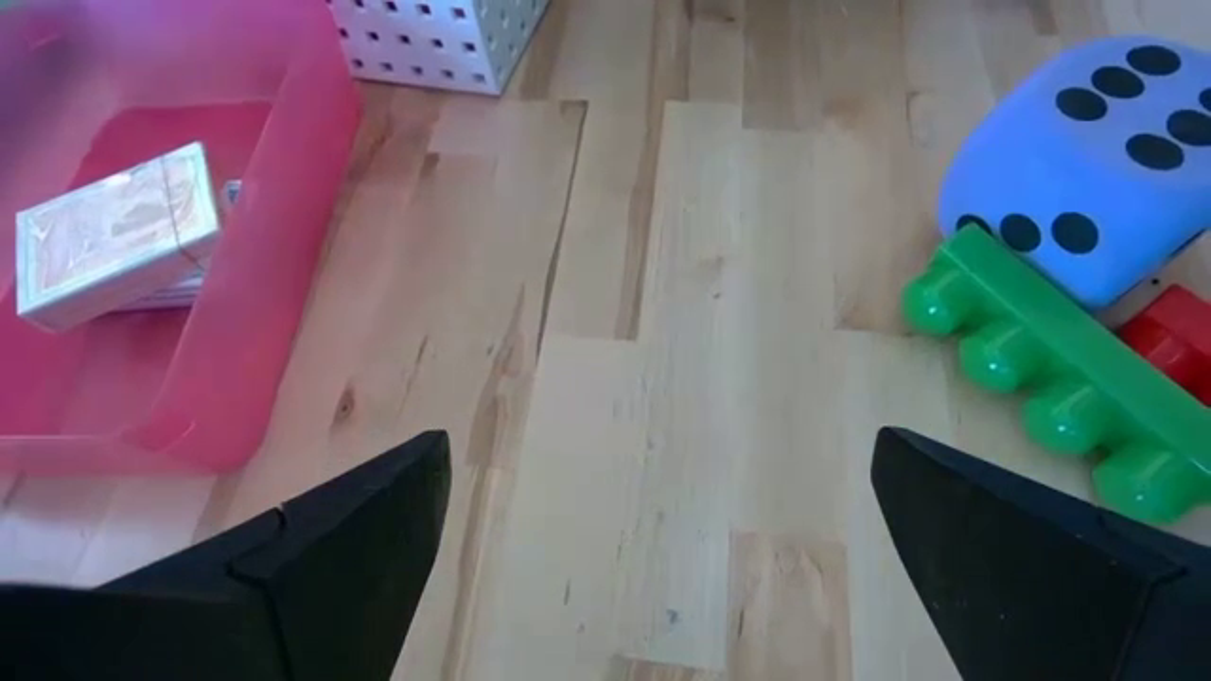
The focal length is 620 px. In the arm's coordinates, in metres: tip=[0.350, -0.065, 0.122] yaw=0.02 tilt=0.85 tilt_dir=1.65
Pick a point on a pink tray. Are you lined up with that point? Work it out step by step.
Pink tray: pixel (137, 76)
Where the gripper would land if it went straight down: (666, 572)
Offset right in the image ≈ -0.306 m
Offset up in the image ≈ 0.284 m
Image right, in the arm's axes = (cos(yaw), sin(yaw)) = (cos(0.02), sin(0.02)) = (1.000, 0.020)
Image up, in the arm's axes = (-sin(yaw), cos(yaw)) = (-0.020, 1.000)
Move = offset right × image right + offset up × image up = -0.306 × (1.000, 0.020) + 0.284 × (-0.020, 1.000) = (-0.312, 0.278) m
Goal = tip + move = (0.350, -0.065) + (-0.312, 0.278) = (0.038, 0.213) m
Distance to move = √((-0.312)² + 0.278²) = 0.418 m
Lined up (within 0.02 m)? 0.418 ≥ 0.02, so no
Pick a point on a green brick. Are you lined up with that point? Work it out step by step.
Green brick: pixel (1107, 405)
Where the gripper would land if it went straight down: (666, 572)
Offset right in the image ≈ 0.162 m
Offset up in the image ≈ 0.051 m
Image right, in the arm's axes = (cos(yaw), sin(yaw)) = (cos(0.02), sin(0.02)) = (1.000, 0.020)
Image up, in the arm's axes = (-sin(yaw), cos(yaw)) = (-0.020, 1.000)
Move = offset right × image right + offset up × image up = 0.162 × (1.000, 0.020) + 0.051 × (-0.020, 1.000) = (0.161, 0.054) m
Goal = tip + move = (0.350, -0.065) + (0.161, 0.054) = (0.511, -0.011) m
Distance to move = √(0.161² + 0.054²) = 0.170 m
Lined up (within 0.02 m)? 0.170 ≥ 0.02, so no
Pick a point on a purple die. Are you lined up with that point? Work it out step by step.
Purple die: pixel (1079, 178)
Where the gripper would land if it went straight down: (666, 572)
Offset right in the image ≈ 0.150 m
Offset up in the image ≈ 0.118 m
Image right, in the arm's axes = (cos(yaw), sin(yaw)) = (cos(0.02), sin(0.02)) = (1.000, 0.020)
Image up, in the arm's axes = (-sin(yaw), cos(yaw)) = (-0.020, 1.000)
Move = offset right × image right + offset up × image up = 0.150 × (1.000, 0.020) + 0.118 × (-0.020, 1.000) = (0.148, 0.121) m
Goal = tip + move = (0.350, -0.065) + (0.148, 0.121) = (0.498, 0.056) m
Distance to move = √(0.148² + 0.121²) = 0.191 m
Lined up (within 0.02 m)? 0.191 ≥ 0.02, so no
